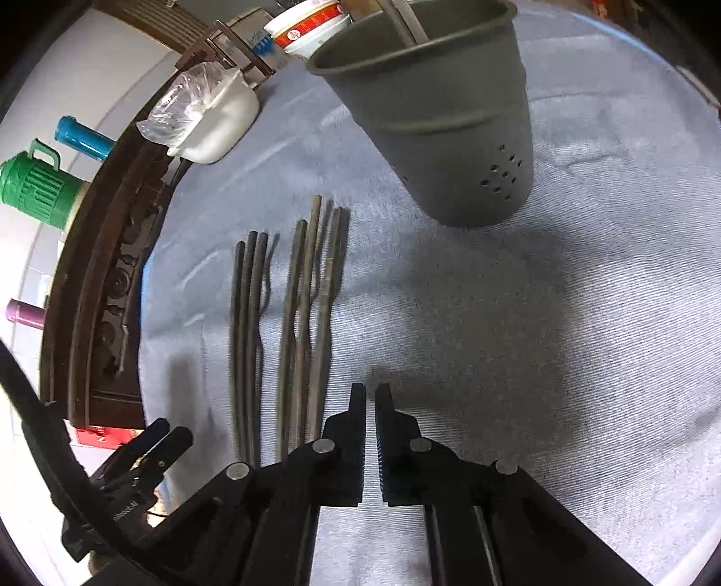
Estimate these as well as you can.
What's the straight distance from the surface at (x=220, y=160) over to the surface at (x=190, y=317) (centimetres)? approx. 28.0 cm
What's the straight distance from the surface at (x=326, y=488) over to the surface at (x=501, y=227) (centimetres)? approx. 13.5 cm
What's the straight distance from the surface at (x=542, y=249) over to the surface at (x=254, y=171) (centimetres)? approx. 29.9 cm
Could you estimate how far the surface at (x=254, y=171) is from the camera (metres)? approx. 0.270 m
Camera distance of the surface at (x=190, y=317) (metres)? approx. 0.260 m
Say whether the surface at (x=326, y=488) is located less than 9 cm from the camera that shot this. yes
